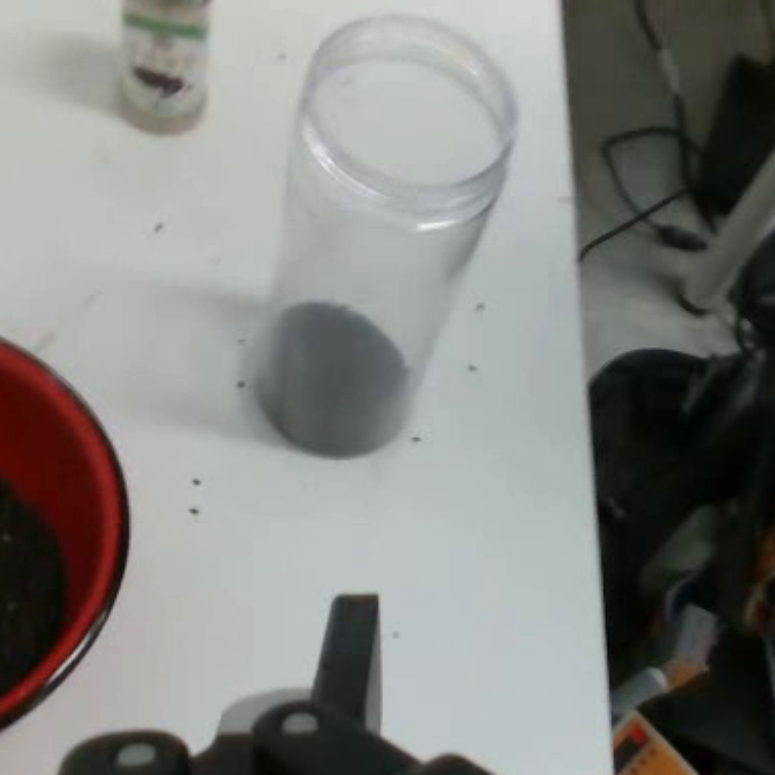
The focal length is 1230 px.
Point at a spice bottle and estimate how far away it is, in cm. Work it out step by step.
Location: (166, 31)
Edge pixels: (124, 64), (205, 67)
Size in pixels = √((205 - 124)² + (67 - 64)²) = 81 px
True size ≈ 3.3 cm
Distance = focal length × true size / size in pixels = 1230 × 3.3 / 81 = 50.1 cm
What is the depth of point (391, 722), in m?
0.46
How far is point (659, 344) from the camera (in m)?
1.23
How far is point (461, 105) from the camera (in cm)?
37.2
